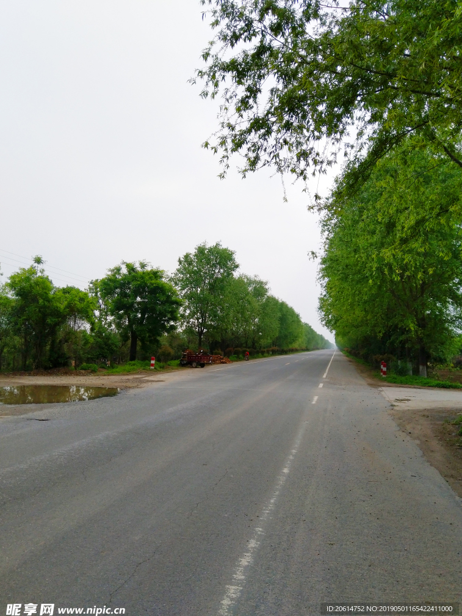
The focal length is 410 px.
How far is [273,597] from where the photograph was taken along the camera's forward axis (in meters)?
2.89

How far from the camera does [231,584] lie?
9.89 feet

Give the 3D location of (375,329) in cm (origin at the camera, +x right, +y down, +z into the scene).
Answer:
(1019, 156, 2877)

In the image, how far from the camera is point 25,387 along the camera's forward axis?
14804 mm

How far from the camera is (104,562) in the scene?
3.23 meters

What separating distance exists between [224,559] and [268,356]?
59.8 meters

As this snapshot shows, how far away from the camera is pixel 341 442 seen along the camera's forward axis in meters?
7.59

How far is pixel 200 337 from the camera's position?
38.5 m

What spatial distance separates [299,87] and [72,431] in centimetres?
723

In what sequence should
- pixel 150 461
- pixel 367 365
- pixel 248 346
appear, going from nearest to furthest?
pixel 150 461, pixel 367 365, pixel 248 346

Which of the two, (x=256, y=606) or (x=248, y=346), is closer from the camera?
(x=256, y=606)

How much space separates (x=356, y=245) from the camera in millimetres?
18663

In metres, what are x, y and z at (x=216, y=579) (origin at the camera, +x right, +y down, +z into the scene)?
(-0.11, 2.05, 3.07)

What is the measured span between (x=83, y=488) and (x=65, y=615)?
2242 millimetres

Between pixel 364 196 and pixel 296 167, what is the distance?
422 inches

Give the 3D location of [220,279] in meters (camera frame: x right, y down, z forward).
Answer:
(-1.05, -2.74, 38.88)

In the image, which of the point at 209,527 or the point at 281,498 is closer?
the point at 209,527

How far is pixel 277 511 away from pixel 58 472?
2.89 meters

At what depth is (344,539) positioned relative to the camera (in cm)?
377

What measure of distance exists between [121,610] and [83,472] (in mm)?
2850

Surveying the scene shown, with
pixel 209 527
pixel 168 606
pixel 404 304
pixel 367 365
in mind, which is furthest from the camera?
pixel 367 365

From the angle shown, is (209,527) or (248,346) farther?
(248,346)

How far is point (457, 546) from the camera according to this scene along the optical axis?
3738 millimetres
